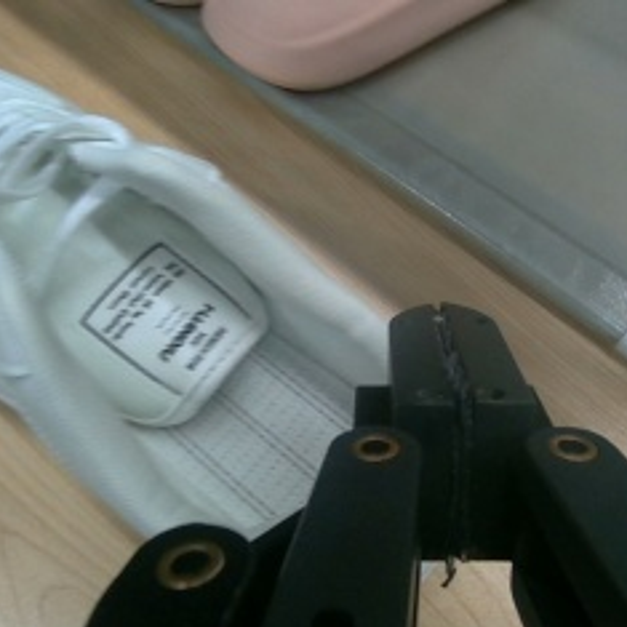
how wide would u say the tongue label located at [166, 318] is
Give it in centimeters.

Around 4.2cm

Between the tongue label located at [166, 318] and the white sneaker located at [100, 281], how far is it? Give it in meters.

Around 0.024m

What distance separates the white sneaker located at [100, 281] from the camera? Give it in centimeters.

Around 18.4cm

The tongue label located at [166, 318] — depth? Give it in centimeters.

Around 18.4cm

